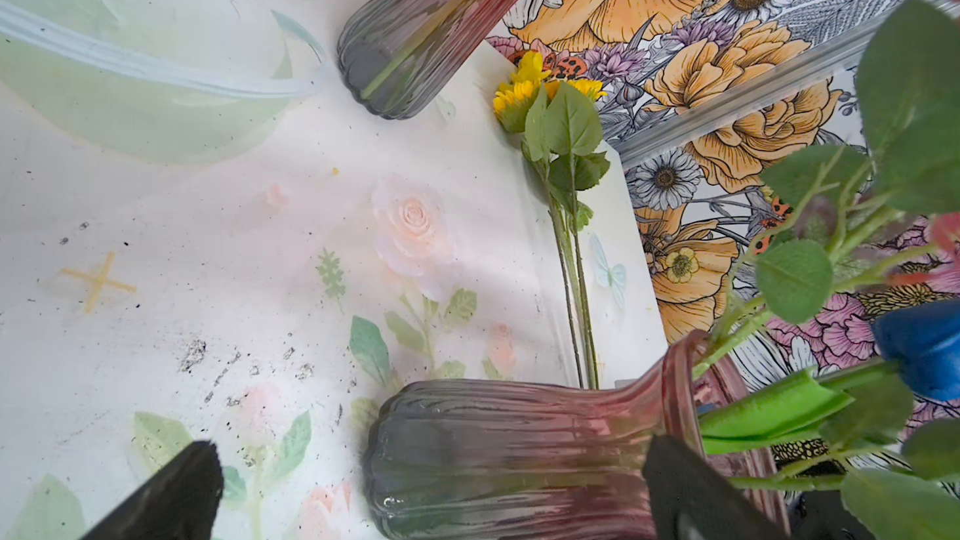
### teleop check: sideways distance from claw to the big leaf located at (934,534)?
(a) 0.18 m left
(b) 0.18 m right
b

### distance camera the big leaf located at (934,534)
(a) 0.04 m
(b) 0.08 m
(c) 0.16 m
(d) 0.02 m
c

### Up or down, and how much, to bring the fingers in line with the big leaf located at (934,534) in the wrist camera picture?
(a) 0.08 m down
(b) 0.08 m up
a

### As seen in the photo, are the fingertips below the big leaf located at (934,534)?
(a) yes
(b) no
b

